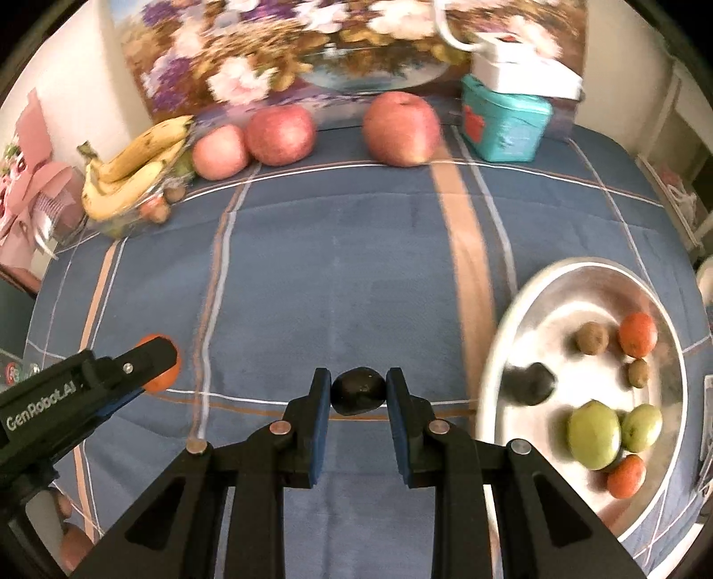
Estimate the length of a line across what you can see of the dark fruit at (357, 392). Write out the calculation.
Physical size ≈ 2.0 cm
Endpoints: (352, 368), (362, 413)
Size in pixels = √((362 − 352)² + (413 − 368)²) = 46 px
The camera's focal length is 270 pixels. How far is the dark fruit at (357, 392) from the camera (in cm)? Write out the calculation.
Distance from the camera = focal length × physical size / size in pixels = 270 × 2.0 / 46 = 11.7 cm
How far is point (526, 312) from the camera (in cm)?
14.4
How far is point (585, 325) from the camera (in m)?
0.14
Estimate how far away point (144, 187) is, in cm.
21.7
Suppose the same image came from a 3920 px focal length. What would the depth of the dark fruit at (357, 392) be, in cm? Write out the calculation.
Distance from the camera = focal length × physical size / size in pixels = 3920 × 2.0 / 46 = 170.4 cm
